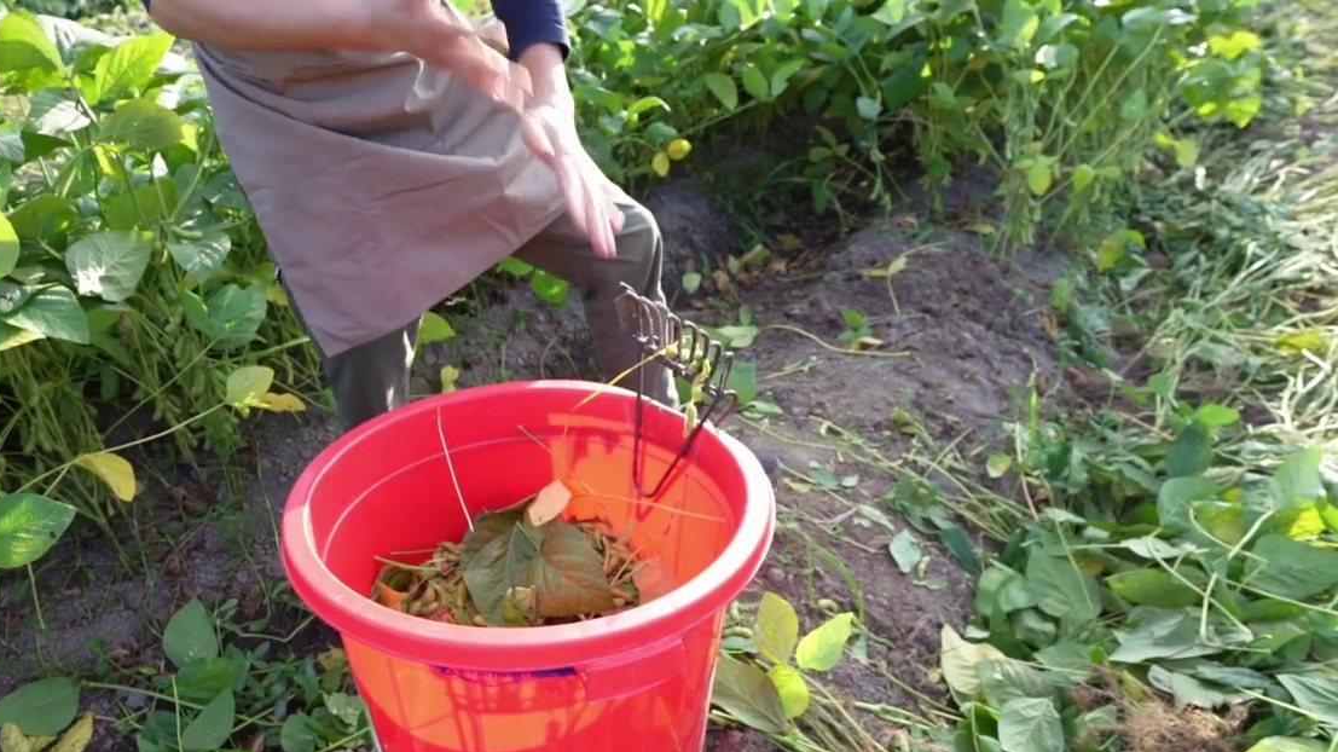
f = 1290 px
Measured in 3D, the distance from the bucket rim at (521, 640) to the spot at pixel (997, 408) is 1.3 meters.
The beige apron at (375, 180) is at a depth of 1.4 meters.
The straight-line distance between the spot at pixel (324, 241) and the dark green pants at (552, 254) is 0.3 meters.
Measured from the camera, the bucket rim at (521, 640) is 1.1 meters away.
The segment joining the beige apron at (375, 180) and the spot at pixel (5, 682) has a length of 0.8 meters.
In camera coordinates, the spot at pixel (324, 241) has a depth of 1.4 meters.
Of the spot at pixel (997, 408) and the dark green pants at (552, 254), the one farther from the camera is the spot at pixel (997, 408).
